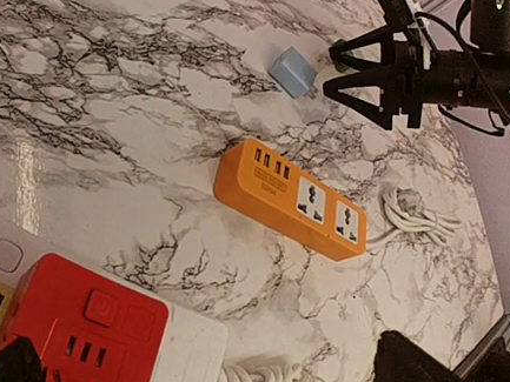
### If the wrist camera rolled 180 degrees about its lens axis, on which side of the red socket block at (95, 330) would the orange power strip appear, left or right? Return JSON.
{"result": "left"}

### If you stood behind the lens, would the orange power strip be on your right compared to the red socket block at (95, 330)? Return JSON.
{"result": "yes"}

### With pixel rows counted downward from the top edge, which has the larger row number, the red socket block at (95, 330) or the orange power strip? Return JSON.
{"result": "the red socket block"}

